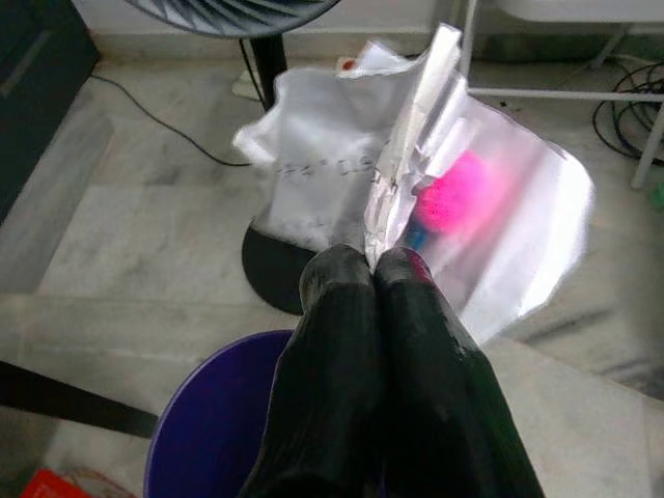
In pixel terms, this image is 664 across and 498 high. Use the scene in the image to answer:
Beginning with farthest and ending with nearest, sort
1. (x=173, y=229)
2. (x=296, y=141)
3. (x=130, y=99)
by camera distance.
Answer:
(x=130, y=99) > (x=173, y=229) > (x=296, y=141)

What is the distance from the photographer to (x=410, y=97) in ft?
0.347

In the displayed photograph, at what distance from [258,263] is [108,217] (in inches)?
14.88

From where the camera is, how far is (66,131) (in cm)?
106.3

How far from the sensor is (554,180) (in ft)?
0.362

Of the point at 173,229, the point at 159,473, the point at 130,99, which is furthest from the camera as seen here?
the point at 130,99

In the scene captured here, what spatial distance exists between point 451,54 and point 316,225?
6.3 centimetres

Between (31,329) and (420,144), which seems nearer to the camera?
(420,144)

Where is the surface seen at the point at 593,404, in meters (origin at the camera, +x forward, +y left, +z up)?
(0.694, -0.435, -0.266)

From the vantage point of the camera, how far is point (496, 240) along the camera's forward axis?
0.371 ft

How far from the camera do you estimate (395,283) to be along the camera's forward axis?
78mm

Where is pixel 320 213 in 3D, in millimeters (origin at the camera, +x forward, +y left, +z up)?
(134, 4, 10)

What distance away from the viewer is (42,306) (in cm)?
84.0

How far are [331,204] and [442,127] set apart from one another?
41 mm

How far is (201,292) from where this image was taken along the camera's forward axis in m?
0.836

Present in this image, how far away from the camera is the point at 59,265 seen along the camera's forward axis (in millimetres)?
879

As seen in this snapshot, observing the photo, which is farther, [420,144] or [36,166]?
[36,166]

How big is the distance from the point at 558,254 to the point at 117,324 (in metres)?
0.871

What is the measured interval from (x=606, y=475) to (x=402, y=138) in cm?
77.4

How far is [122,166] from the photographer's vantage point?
99.9 cm

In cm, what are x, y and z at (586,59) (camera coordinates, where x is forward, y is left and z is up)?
(105.6, -64.3, 46.8)

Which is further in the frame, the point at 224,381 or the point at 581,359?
the point at 581,359
